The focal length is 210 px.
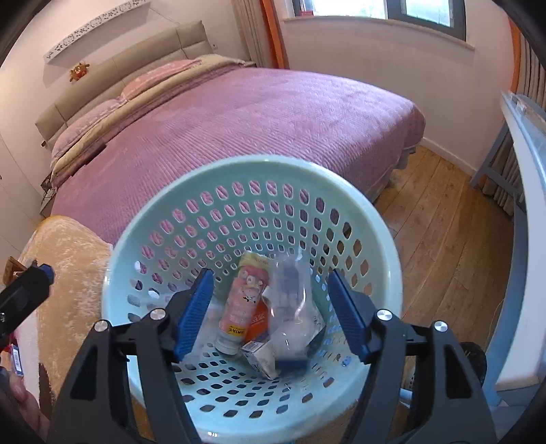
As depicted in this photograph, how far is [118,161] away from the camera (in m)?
0.735

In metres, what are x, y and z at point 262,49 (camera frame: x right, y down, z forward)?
(-0.100, -1.805, 1.646)

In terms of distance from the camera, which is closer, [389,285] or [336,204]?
[389,285]

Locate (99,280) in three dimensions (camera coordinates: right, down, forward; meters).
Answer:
(-0.193, 0.065, 0.170)

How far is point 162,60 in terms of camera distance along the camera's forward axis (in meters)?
1.336

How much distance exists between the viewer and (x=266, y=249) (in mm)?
323

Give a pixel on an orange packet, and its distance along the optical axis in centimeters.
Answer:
[259, 318], 28.5 centimeters

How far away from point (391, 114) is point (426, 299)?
2.406ft

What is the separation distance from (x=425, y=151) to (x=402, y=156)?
0.648m

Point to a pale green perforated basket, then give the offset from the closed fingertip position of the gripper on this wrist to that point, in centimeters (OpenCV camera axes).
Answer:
(238, 163), offset (-3.7, -10.0, 9.2)

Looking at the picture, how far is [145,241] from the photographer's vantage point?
20.8 centimetres

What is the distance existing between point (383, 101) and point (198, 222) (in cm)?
81.1

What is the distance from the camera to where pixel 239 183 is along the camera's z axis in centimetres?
24.1

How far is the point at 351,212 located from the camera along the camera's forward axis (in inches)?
6.71

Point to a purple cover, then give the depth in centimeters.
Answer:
(273, 109), 68.5 centimeters

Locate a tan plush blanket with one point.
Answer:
(68, 273)

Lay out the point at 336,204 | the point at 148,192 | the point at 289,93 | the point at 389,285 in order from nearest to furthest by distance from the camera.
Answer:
the point at 389,285
the point at 336,204
the point at 148,192
the point at 289,93

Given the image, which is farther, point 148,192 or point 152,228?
point 148,192

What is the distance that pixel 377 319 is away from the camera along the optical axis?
70mm

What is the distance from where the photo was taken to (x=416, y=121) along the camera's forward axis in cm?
68.7

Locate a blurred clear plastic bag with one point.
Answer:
[290, 297]

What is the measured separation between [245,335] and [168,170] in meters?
0.508

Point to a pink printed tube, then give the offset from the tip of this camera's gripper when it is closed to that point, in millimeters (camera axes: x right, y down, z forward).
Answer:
(242, 300), offset (-44, 77, 160)
